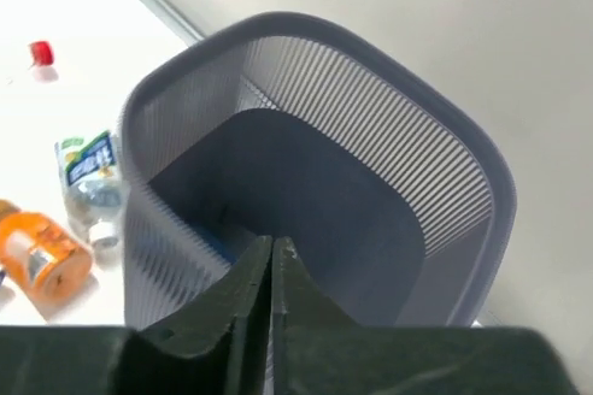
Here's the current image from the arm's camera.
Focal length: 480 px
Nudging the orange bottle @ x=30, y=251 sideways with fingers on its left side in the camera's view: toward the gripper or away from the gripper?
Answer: toward the gripper
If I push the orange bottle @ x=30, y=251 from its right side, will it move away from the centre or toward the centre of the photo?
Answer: away from the centre
